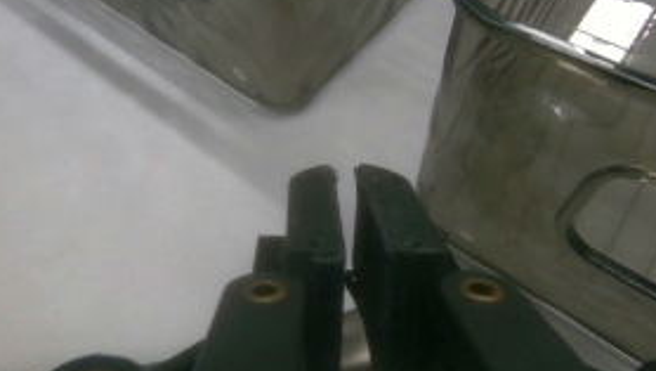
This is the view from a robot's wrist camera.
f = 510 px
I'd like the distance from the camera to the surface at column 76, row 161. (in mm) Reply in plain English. Along the camera's viewing axis, the surface at column 76, row 161 is 157 mm out.
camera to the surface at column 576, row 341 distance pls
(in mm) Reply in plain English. In camera coordinates, the surface at column 576, row 341 has a depth of 127 mm.
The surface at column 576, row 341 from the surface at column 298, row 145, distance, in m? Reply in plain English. The 3D distance between the surface at column 576, row 341 and the surface at column 298, row 145 comes to 0.091 m.
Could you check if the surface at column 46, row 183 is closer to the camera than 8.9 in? Yes.
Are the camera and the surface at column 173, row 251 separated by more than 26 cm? No.
